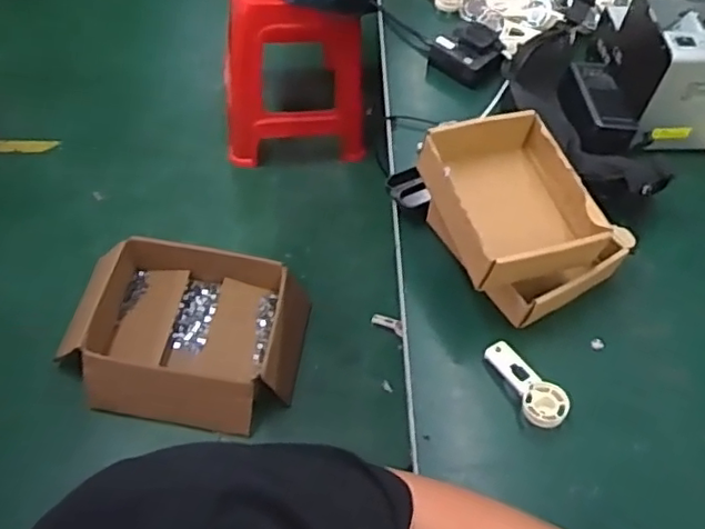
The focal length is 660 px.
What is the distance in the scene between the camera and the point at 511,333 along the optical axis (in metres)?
0.667

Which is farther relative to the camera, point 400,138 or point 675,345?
point 400,138

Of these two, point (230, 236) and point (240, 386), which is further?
point (230, 236)

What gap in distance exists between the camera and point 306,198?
1.643 m

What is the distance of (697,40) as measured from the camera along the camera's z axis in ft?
2.339

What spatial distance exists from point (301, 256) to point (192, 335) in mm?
320

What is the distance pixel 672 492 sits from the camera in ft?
1.950

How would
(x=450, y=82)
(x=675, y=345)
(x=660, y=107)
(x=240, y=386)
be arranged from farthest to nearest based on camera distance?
(x=240, y=386)
(x=450, y=82)
(x=660, y=107)
(x=675, y=345)

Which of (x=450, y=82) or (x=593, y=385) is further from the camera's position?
(x=450, y=82)

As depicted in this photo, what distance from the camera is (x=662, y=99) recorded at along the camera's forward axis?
74.6 cm

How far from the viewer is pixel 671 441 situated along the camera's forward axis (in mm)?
618

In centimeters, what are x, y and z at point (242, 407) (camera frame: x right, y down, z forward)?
(-21.2, 27.5, 126.7)

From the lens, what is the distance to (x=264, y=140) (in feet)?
5.339

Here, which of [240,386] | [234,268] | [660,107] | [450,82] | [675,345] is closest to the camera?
[675,345]

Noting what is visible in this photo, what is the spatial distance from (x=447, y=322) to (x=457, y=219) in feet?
0.374

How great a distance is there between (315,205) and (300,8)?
45.5 centimetres

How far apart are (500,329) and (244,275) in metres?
0.894

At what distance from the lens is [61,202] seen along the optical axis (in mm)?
1525

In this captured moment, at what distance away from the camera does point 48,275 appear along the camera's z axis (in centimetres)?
137.4

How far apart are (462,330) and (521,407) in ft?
0.317

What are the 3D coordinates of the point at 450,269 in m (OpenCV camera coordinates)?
(0.105, 0.005, 0.708)

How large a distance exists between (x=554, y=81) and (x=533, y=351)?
0.413 meters

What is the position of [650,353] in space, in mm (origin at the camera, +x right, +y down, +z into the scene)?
(299, 90, 662)
